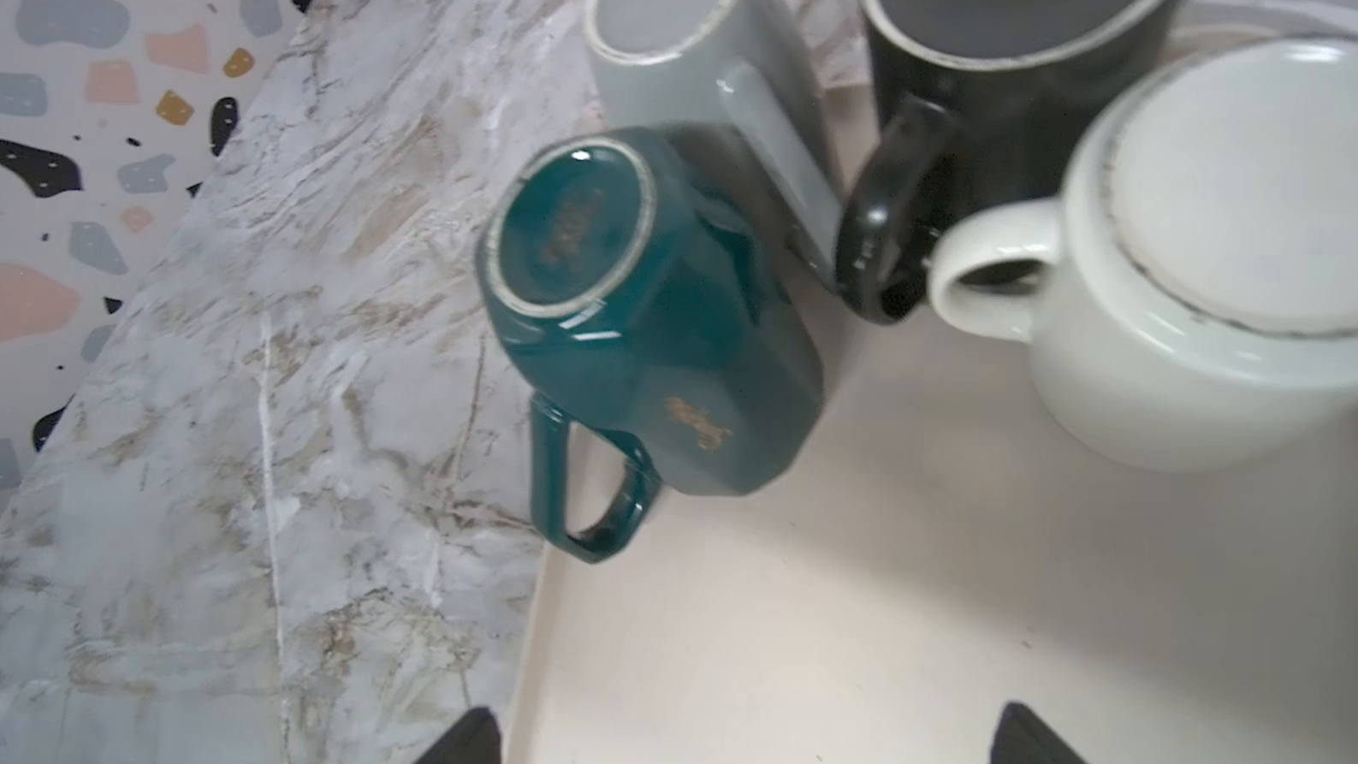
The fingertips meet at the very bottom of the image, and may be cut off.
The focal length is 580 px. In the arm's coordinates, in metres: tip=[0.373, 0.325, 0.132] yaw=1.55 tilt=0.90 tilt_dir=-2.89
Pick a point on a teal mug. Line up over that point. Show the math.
Teal mug: at (649, 324)
Where the gripper would land: (856, 701)
Offset right in the image ≈ -0.027 m
Offset up in the image ≈ 0.078 m
Image right, in the arm's axes = (cos(yaw), sin(yaw)) = (cos(1.55), sin(1.55)) = (0.021, 1.000)
Image up, in the arm's axes = (-sin(yaw), cos(yaw)) = (-1.000, 0.021)
Move = offset right * image right + offset up * image up = -0.027 * (0.021, 1.000) + 0.078 * (-1.000, 0.021) = (-0.079, -0.025) m
Goal = tip + move = (0.373, 0.325) + (-0.079, -0.025) = (0.294, 0.300) m
Length of the move = sqrt((-0.079)^2 + (-0.025)^2) = 0.083 m
Lined up before the move (within 0.02 m)? 0.083 >= 0.02, so no
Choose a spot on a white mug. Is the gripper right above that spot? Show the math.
White mug: at (1293, 225)
Where the gripper would land: (856, 701)
Offset right in the image ≈ 0.107 m
Offset up in the image ≈ 0.089 m
Image right, in the arm's axes = (cos(yaw), sin(yaw)) = (cos(1.55), sin(1.55)) = (0.021, 1.000)
Image up, in the arm's axes = (-sin(yaw), cos(yaw)) = (-1.000, 0.021)
Move = offset right * image right + offset up * image up = 0.107 * (0.021, 1.000) + 0.089 * (-1.000, 0.021) = (-0.087, 0.109) m
Goal = tip + move = (0.373, 0.325) + (-0.087, 0.109) = (0.286, 0.434) m
Length of the move = sqrt((-0.087)^2 + 0.109^2) = 0.139 m
Lined up (within 0.02 m)? 0.139 >= 0.02, so no
